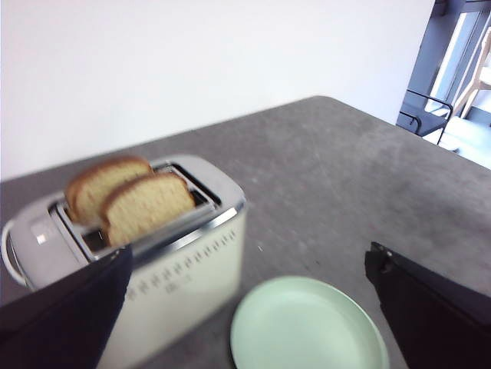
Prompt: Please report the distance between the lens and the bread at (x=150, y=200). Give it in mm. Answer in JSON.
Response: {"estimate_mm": 376}

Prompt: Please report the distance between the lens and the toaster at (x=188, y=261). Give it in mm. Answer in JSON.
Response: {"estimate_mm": 391}

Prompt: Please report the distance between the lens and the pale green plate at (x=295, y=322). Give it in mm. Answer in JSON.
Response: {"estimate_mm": 498}

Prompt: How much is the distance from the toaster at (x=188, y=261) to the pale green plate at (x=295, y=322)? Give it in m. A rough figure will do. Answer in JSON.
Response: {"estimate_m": 0.20}

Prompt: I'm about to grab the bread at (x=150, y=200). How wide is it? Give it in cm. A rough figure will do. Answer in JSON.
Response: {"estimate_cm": 6}

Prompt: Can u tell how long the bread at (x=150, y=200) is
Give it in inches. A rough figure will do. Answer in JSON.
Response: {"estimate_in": 4}

